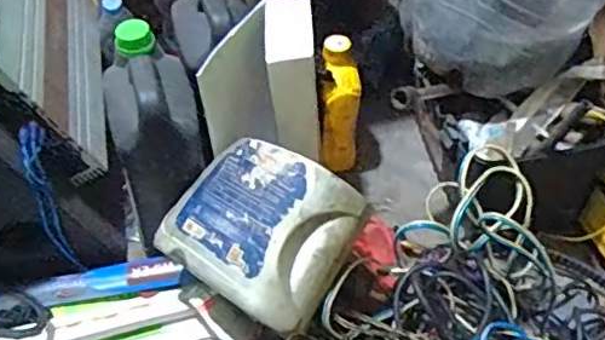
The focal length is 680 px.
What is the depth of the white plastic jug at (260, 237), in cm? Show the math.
Opposite edges: (195, 181), (336, 276)
Physical size: about 21.7 cm
Size in the image = sqrt((336 - 195)^2 + (276 - 181)^2) = 170 px
Depth = focal length * physical size / size in the image = 680 * 21.7 / 170 = 86.8 cm
